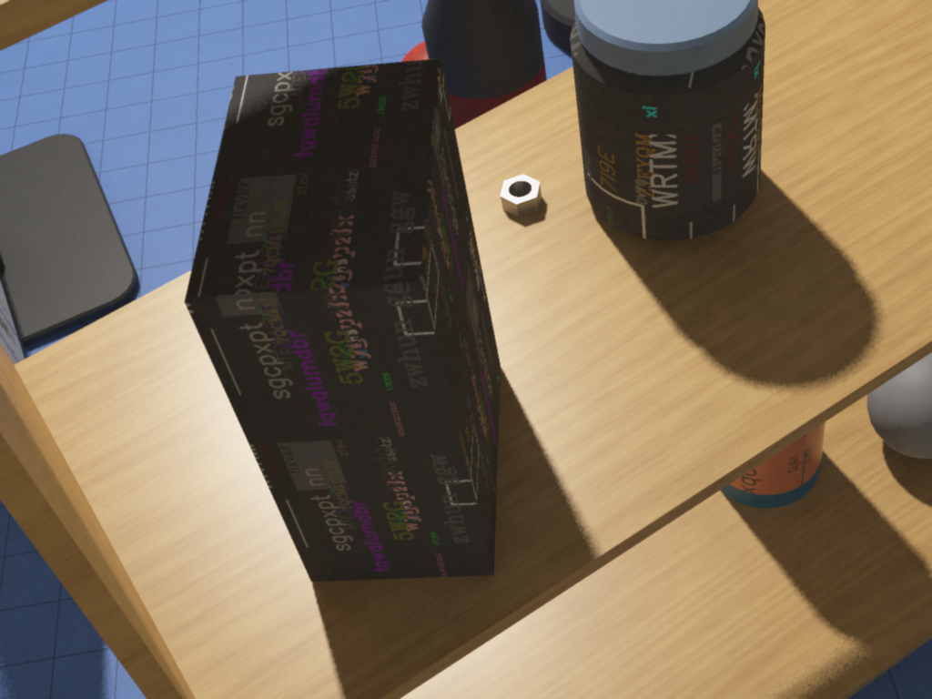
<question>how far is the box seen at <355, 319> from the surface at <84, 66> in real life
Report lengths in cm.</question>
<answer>93 cm</answer>
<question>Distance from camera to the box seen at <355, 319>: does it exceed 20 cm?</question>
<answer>yes</answer>
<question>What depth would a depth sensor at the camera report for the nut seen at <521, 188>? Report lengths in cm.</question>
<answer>60 cm</answer>
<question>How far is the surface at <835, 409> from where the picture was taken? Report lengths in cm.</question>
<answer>51 cm</answer>
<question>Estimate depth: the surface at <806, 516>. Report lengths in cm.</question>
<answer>81 cm</answer>
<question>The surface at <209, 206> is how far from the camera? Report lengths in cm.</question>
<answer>40 cm</answer>
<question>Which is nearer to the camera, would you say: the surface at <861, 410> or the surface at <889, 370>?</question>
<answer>the surface at <889, 370></answer>
